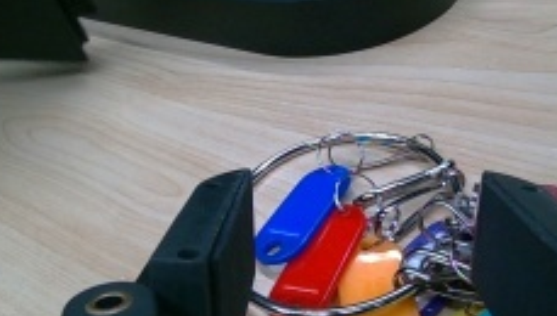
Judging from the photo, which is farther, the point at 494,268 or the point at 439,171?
the point at 439,171

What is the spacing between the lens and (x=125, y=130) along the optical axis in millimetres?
251

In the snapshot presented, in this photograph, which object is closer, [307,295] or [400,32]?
[307,295]

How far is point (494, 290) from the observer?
0.088 m

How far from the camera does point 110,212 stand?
211 millimetres

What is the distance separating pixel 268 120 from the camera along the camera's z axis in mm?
234

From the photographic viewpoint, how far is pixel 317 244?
0.551 feet

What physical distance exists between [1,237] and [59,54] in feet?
0.374

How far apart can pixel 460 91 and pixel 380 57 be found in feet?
0.154

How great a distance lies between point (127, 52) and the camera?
30.7cm

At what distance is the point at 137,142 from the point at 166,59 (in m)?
0.067

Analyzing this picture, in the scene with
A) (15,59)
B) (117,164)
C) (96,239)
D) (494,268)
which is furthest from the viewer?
(15,59)

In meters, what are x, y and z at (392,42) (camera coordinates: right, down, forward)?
(0.056, -0.056, 0.259)

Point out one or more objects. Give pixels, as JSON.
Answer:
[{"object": "silver key ring", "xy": [288, 159]}]

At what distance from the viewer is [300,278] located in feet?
0.525

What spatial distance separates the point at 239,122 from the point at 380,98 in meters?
0.063

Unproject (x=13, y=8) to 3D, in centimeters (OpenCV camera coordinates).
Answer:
(-12.5, -7.1, 26.7)

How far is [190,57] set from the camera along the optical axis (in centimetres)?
29.0
